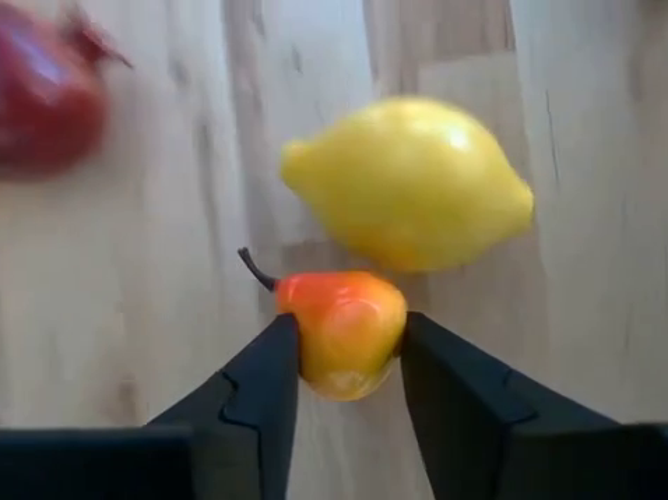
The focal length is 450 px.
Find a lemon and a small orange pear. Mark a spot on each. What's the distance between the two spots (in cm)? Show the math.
Lemon: at (410, 182), depth ≈ 10.7 cm
Small orange pear: at (343, 331), depth ≈ 9.9 cm
Gap in the image plane ≈ 3.8 cm
Depth gap = 10.7 - 9.9 = 0.8 cm
Total distance = √(gap in the image plane² + depth gap²) = √(3.8² + 0.8²) = 3.9 cm
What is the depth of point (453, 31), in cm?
13.9
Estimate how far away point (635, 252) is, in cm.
13.7
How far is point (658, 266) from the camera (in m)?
0.137
